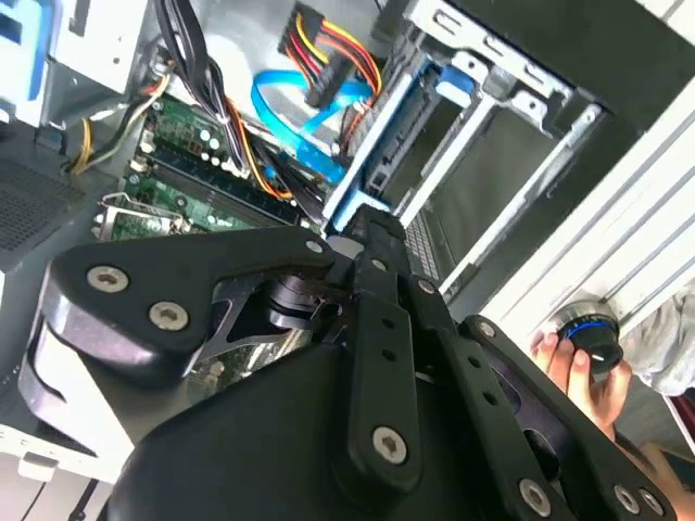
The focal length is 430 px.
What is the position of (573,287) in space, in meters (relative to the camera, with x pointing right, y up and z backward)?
(0.239, -0.030, -0.448)

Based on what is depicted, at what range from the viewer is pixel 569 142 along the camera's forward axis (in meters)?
0.201

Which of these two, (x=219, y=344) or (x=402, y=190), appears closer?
(x=219, y=344)

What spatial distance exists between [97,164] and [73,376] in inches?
14.75

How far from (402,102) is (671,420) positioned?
2.263 meters

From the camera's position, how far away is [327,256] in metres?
0.113

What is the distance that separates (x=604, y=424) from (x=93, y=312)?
54.2 cm

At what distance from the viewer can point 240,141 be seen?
30.1 cm

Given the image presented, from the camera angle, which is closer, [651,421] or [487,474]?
[487,474]

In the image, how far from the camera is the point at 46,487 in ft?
4.067

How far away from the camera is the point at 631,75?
180mm

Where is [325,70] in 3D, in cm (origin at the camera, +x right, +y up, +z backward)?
(-0.8, 7.7, -17.6)

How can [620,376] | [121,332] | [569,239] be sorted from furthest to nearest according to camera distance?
[620,376]
[569,239]
[121,332]

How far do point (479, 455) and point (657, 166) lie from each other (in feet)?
1.361

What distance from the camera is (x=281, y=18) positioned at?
32.5 cm

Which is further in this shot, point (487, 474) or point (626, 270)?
point (626, 270)

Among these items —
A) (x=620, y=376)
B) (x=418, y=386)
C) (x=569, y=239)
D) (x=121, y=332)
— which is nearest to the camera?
(x=121, y=332)

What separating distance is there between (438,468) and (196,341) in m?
0.045

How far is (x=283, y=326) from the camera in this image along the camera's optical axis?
10.7 cm

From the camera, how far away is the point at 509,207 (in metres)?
0.220

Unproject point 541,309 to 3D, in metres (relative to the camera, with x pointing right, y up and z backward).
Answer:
(0.212, -0.056, -0.464)

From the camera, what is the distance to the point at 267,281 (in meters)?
0.106

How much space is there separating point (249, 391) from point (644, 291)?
50.2cm
